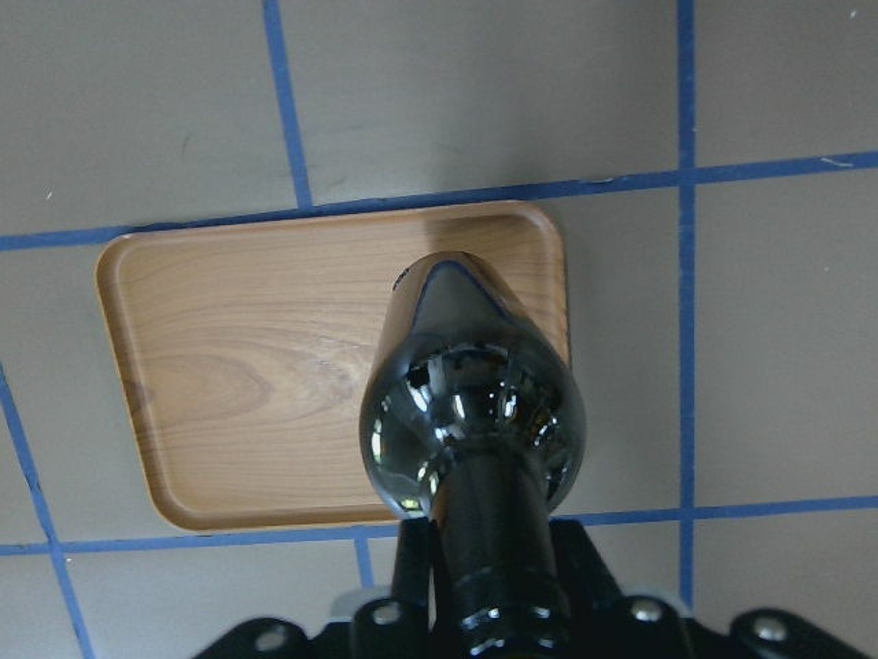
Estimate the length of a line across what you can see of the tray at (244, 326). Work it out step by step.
True span ~ 22.5 cm
Edge pixels: (325, 218), (351, 522)
Span in pixels = sqrt((351 - 325)**2 + (522 - 218)**2) = 305 px
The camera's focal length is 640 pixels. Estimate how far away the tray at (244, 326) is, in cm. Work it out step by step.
Distance = focal length * true span / span in pixels = 640 * 22.5 / 305 = 47.2 cm
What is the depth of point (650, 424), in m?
0.446
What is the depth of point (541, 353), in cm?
20.0
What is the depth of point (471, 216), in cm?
40.8
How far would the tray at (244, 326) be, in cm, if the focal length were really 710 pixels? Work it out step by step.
Distance = focal length * true span / span in pixels = 710 * 22.5 / 305 = 52.4 cm
